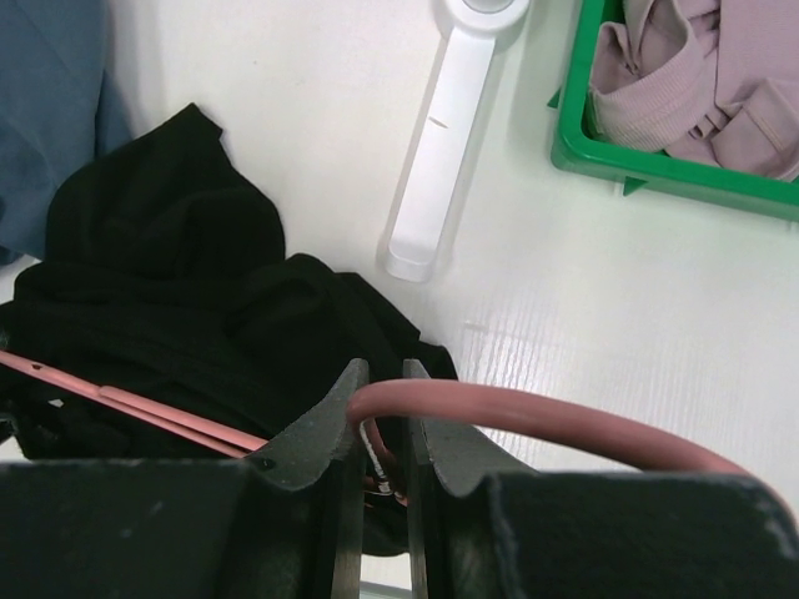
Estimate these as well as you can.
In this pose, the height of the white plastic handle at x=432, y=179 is 2.7 centimetres.
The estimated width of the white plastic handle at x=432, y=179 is 2.8 centimetres.
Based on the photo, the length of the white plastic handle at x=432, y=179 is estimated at 16.1 centimetres.
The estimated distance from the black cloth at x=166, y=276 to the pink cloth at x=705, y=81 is 32.1 centimetres.
